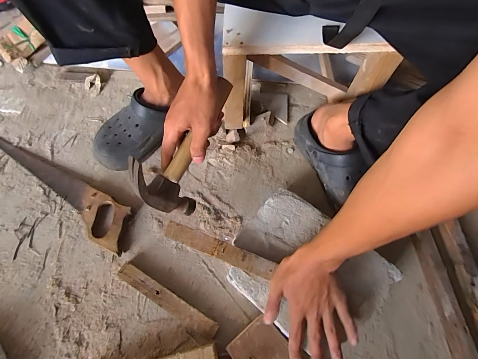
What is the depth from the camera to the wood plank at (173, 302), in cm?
51.2
